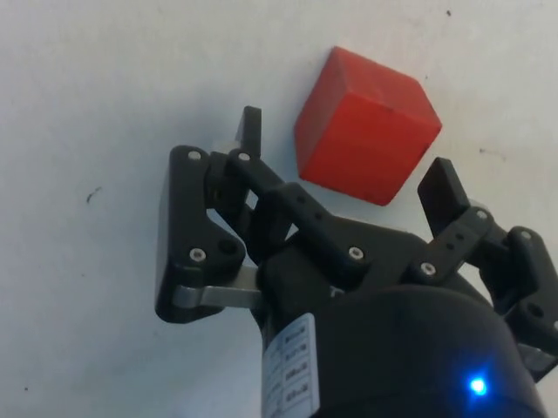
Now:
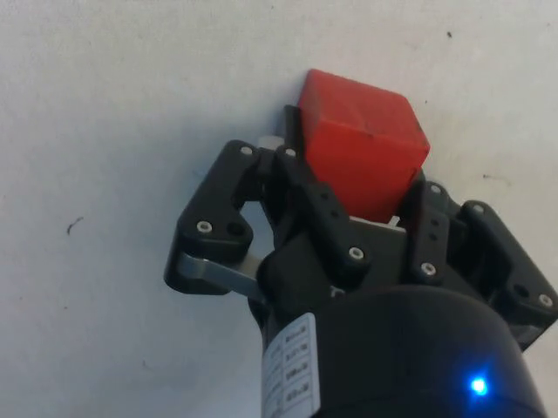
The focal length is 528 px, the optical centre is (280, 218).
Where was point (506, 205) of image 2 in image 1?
[502, 178]
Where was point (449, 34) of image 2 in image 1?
[448, 12]
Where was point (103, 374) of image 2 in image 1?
[119, 343]
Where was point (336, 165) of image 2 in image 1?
[343, 133]
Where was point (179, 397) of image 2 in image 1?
[191, 367]
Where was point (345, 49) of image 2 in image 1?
[352, 27]
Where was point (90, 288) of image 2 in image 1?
[109, 259]
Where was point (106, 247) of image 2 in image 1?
[125, 219]
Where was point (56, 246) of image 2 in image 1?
[78, 217]
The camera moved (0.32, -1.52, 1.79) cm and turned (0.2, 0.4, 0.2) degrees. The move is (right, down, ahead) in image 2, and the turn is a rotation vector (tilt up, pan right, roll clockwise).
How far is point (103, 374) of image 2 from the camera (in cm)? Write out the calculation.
In image 1: (119, 343)
Lens distortion: small
Without the rotation = (119, 343) rotated by (-0.2, -0.4, -0.2) degrees = (115, 346)
Disparity in y = 346 − 374 = -28 px
Pixels from centre = 346 − 218 = 128 px
Depth = (focal length × move down − pixels from centre × move ahead) ÷ disparity = (528 × (-1.52) − 128 × 1.79) ÷ (-28) = (-802.56 − 229.12) ÷ (-28) = -1031.68 ÷ (-28) = 36.8 cm
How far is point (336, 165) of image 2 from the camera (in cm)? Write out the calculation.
In image 1: (343, 133)
Lens distortion: small
Without the rotation = (343, 133) rotated by (-0.2, -0.4, -0.2) degrees = (339, 135)
Disparity in y = 135 − 165 = -30 px
Pixels from centre = 135 − 218 = -83 px
Depth = (focal length × move down − pixels from centre × move ahead) ÷ disparity = (528 × (-1.52) − (-83) × 1.79) ÷ (-30) = (-802.56 − (-148.57)) ÷ (-30) = -653.99 ÷ (-30) = 21.8 cm
